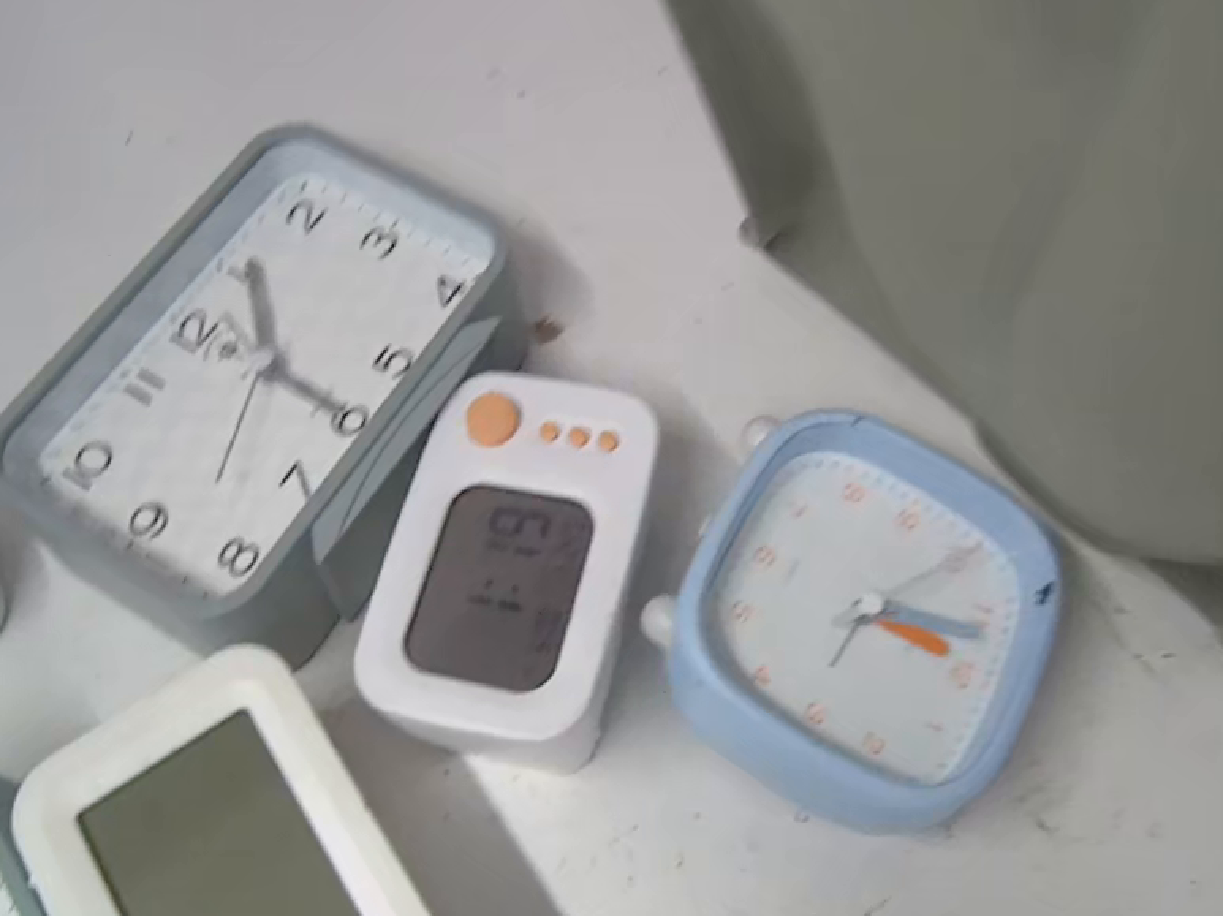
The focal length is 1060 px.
The distance between the lens and the blue alarm clock is 29.1 centimetres.
The width across the blue alarm clock works out to 9.4 centimetres.
